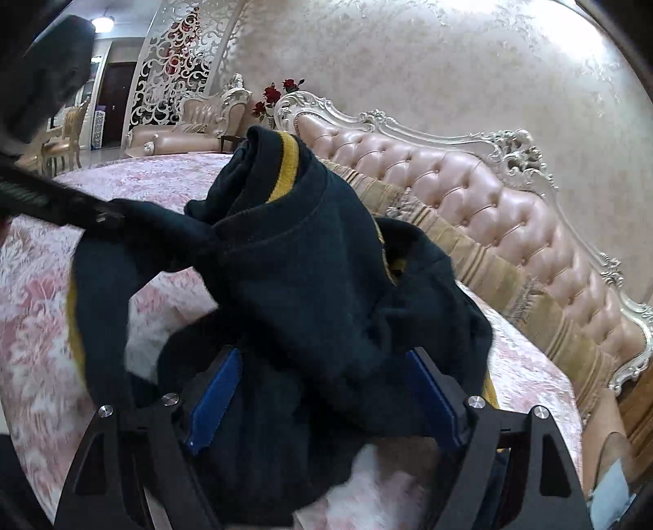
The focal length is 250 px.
Operator: Can you tell me whether the spot at pixel column 347, row 173 or the spot at pixel column 274, row 85 is closer to the camera?
Robot: the spot at pixel column 347, row 173
Operator: Camera distance of the spot at pixel column 384, row 207, in inches?
Robot: 33 inches
Operator: What's the camera's distance to the spot at pixel column 346, row 484, in inches?
Robot: 6 inches
Operator: From the camera's viewpoint, is the spot at pixel column 412, row 126 closer in than the spot at pixel column 219, row 121? Write 1 for yes and 0 for no.
Robot: 1
Operator: what is distance between the spot at pixel column 346, row 484 and the spot at pixel column 384, row 207
Use inches.
Robot: 33 inches
Operator: Distance from the spot at pixel column 347, row 173 to the spot at pixel column 412, row 126, in inches?
Robot: 20 inches
Operator: I want to know how far the spot at pixel column 219, row 121 is from the spot at pixel column 274, row 85. Use inches.
Robot: 18 inches
